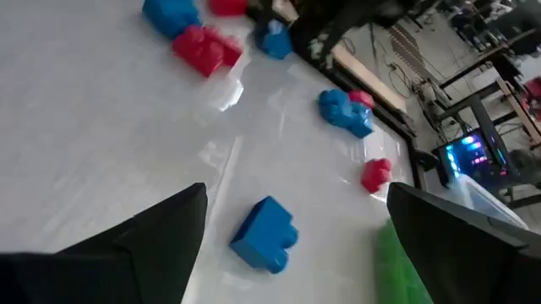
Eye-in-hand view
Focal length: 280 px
Operator: If the gripper slid straight sideways into the red block at column 376, row 173, which side of the red block at column 376, row 173, as the camera sees it, would not take the hit, right or left?
Robot: Right.
Operator: Splitting the image with a vertical line between the blue block at column 267, row 235 and the red block at column 376, row 173, is the red block at column 376, row 173 in the left or right part?
Robot: Right.
